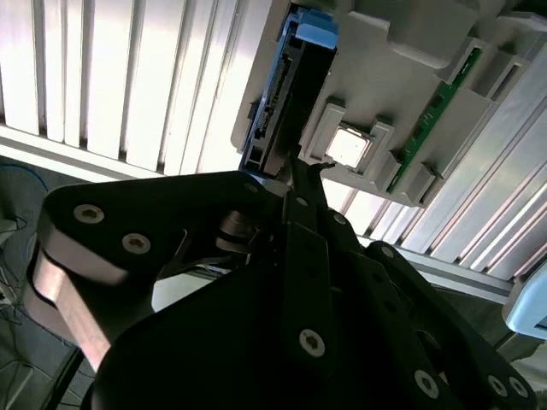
**Question:** From the camera's point of view, which is nearer: the disk at (278,95) or the point at (70,268)?
**Answer:** the point at (70,268)

**Question:** How far does the point at (44,295) lie from the point of view of this shot, in inches?
**Answer:** 3.3 inches

**Question:** Could you estimate how far the point at (123,69) is from the camera, in inches?
**Answer:** 11.5 inches

